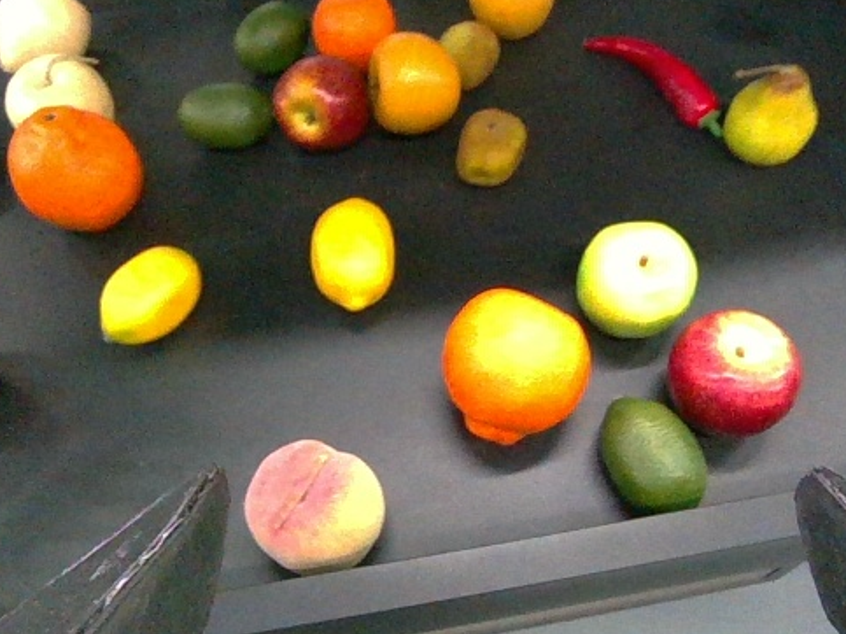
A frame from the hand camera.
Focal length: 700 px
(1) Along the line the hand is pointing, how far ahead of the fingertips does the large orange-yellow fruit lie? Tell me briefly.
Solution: About 28.4 cm, forward only.
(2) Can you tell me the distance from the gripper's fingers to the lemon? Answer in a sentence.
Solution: It measures 42.4 cm.
